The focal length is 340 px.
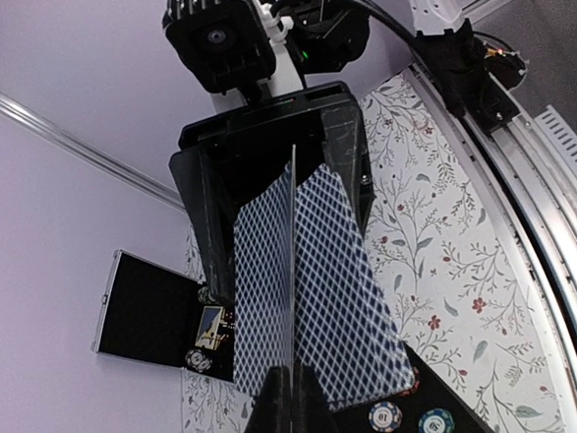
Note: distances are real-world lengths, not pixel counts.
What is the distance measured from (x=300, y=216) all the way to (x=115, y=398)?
0.65 metres

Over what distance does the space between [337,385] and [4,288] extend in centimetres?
67.6

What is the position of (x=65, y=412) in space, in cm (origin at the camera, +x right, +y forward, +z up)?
(-41.5, 45.6, -36.8)

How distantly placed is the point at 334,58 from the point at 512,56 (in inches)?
16.68

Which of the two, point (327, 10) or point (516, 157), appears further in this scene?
point (516, 157)

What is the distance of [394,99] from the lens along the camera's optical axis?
23.64 inches

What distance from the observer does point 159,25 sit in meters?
0.55

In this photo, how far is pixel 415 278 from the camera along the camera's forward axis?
1.440 feet

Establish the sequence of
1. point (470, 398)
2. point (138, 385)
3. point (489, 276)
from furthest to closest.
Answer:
point (138, 385) → point (489, 276) → point (470, 398)

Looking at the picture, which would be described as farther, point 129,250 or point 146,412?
point 129,250

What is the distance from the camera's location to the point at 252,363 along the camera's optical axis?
0.417 feet

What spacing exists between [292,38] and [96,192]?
0.71 m

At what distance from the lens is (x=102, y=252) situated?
2.279ft

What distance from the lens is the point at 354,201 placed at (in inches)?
5.47

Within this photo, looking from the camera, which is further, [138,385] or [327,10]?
[138,385]

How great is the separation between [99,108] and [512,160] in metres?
0.83

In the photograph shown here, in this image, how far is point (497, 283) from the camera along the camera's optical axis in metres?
0.36

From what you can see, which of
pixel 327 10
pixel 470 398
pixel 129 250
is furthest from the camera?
pixel 129 250

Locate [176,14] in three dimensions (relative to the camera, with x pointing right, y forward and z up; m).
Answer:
(-0.041, 0.102, 0.073)

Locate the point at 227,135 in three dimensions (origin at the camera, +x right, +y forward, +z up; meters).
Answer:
(-0.032, 0.168, 0.042)

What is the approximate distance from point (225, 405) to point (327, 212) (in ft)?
1.93

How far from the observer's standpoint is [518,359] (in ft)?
0.98

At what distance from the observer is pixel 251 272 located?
14.7cm
